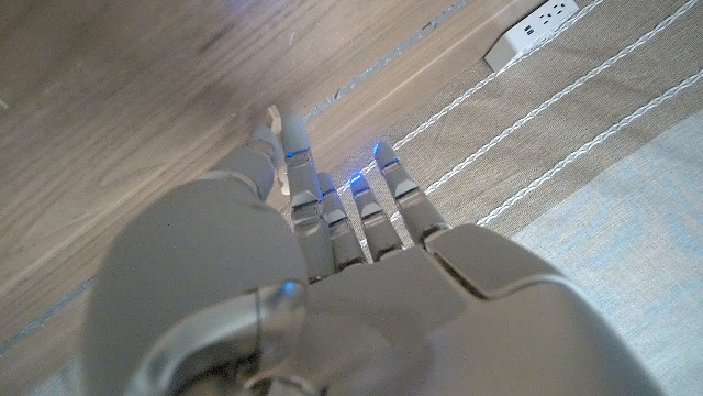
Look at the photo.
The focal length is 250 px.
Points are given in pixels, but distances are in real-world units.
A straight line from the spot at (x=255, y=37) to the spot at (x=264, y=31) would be 6 millimeters long.
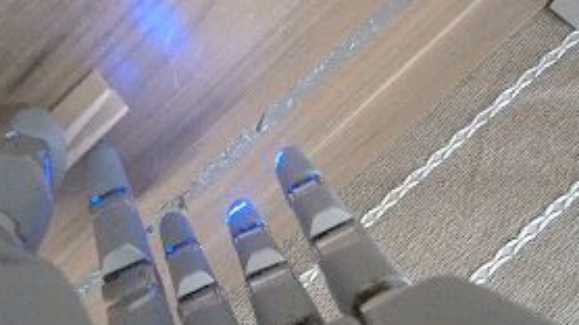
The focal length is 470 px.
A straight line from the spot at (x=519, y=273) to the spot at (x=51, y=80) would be 443 millimeters long.
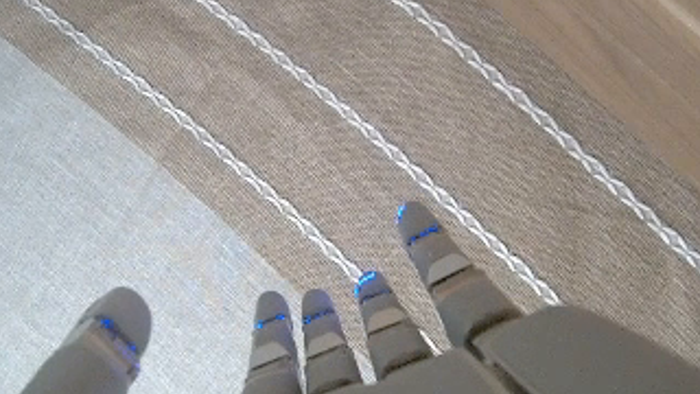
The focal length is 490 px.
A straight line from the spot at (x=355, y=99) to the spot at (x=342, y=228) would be 114 millimeters long.
